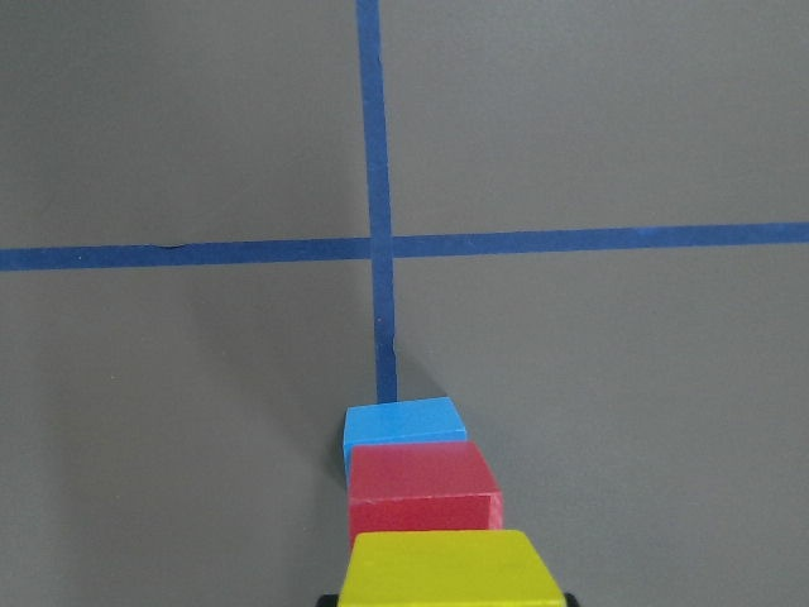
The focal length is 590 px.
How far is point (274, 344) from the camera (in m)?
0.276
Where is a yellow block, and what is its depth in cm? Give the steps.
Pixel: (397, 568)
Edges: (348, 568), (546, 568)
Size in pixels = 546 - 348 = 198 px
Actual size ~ 5.0 cm
Distance from the camera = focal length * actual size / size in pixels = 590 * 5.0 / 198 = 14.9 cm
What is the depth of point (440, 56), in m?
0.265
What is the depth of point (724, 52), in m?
0.272
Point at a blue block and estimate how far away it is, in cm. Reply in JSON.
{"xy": [431, 420], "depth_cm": 25.4}
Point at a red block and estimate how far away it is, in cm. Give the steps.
Pixel: (425, 486)
Edges: (349, 495), (494, 479)
Size in pixels = sqrt((494 - 349)**2 + (495 - 479)**2) = 146 px
Actual size ~ 4.9 cm
Distance from the camera = focal length * actual size / size in pixels = 590 * 4.9 / 146 = 19.8 cm
